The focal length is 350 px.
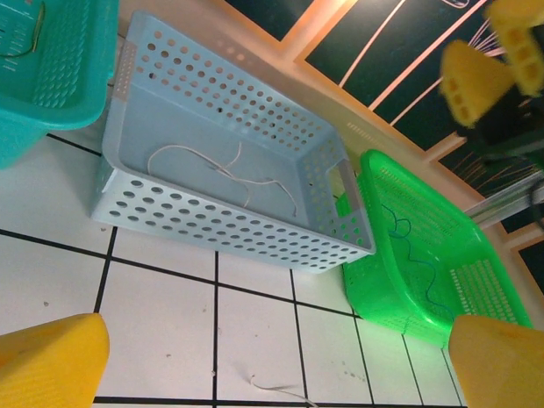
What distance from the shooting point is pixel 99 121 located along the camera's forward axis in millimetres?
340

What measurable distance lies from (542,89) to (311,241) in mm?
213

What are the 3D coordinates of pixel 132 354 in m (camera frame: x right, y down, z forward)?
(-0.101, 0.109, 0.250)

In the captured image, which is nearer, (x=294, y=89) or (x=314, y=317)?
(x=314, y=317)

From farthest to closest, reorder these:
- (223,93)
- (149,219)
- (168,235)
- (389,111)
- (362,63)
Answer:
(389,111)
(362,63)
(223,93)
(168,235)
(149,219)

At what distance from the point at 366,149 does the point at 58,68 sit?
48.7 cm

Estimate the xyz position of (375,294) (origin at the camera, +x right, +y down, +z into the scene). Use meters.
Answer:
(0.119, 0.105, 0.400)

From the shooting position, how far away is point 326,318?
15.80 inches

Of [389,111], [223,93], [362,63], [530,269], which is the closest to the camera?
[223,93]

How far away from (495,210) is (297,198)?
0.54m

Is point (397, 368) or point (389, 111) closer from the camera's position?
point (397, 368)

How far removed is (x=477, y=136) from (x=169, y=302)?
27.8cm

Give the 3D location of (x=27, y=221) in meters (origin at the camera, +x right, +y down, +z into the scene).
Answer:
(-0.178, 0.013, 0.252)

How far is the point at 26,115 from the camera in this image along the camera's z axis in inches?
7.06

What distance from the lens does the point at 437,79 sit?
1.707ft

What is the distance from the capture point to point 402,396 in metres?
0.41

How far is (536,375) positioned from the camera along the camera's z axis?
0.07 m

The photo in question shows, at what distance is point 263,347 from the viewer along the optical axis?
1.064ft

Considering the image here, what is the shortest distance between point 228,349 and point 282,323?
72 millimetres

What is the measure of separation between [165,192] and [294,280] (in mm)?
202

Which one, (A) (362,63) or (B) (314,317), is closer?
(B) (314,317)

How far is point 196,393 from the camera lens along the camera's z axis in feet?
0.86

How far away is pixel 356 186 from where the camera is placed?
437mm
